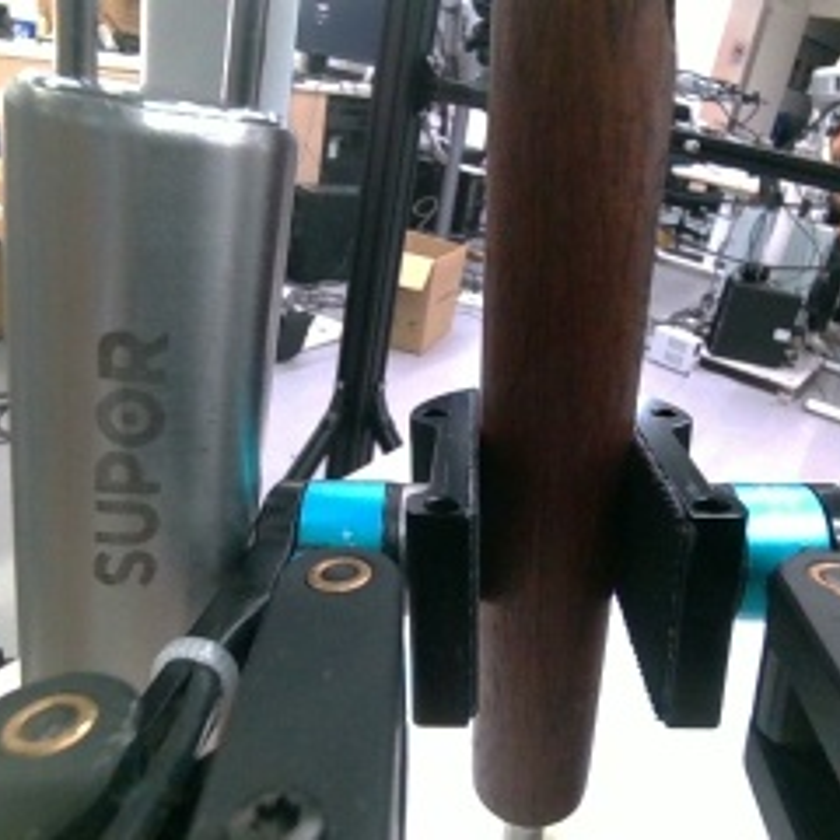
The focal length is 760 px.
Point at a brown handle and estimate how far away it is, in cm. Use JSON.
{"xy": [586, 50], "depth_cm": 7.2}
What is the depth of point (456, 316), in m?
3.40
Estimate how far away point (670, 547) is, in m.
0.08
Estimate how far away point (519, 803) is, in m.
0.13
